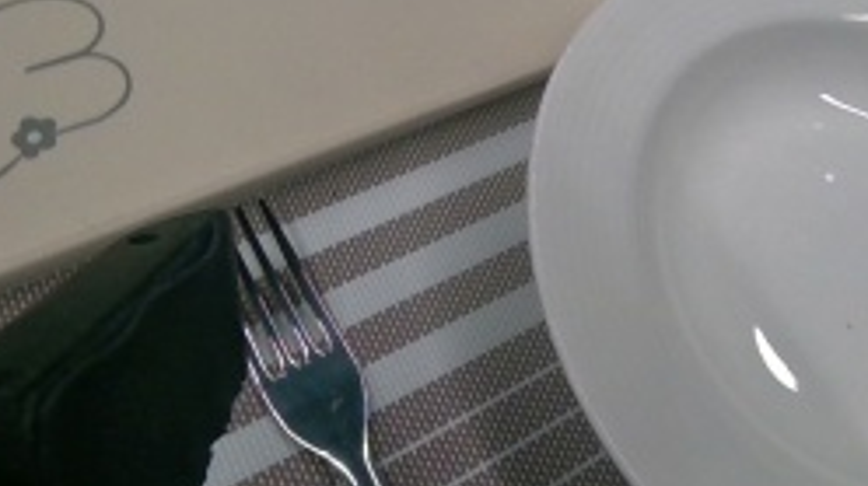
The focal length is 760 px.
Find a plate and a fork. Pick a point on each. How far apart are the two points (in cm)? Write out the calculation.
Plate: pixel (866, 243), depth ≈ 23.3 cm
Fork: pixel (316, 382), depth ≈ 18.9 cm
Gap in the image plane ≈ 16.0 cm
Depth gap = 23.3 - 18.9 = 4.4 cm
Total distance = √(gap in the image plane² + depth gap²) = √(16.0² + 4.4²) = 16.6 cm
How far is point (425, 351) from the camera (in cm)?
20.1
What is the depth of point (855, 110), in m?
0.250
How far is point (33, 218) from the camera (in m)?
0.195
